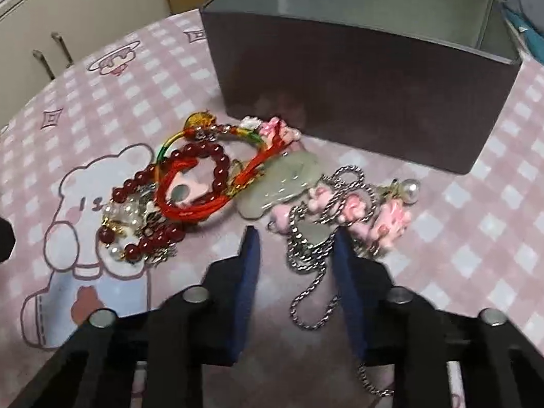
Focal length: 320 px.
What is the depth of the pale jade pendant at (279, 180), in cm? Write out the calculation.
True span ≈ 4.4 cm
Endpoints: (235, 205), (318, 160)
Apparent span = √((318 - 235)² + (205 - 160)²) = 94 px
Distance = focal length × true span / apparent span = 320 × 4.4 / 94 = 15.0 cm
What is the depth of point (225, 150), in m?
0.164
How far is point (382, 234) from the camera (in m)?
0.123
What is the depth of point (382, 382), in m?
0.090
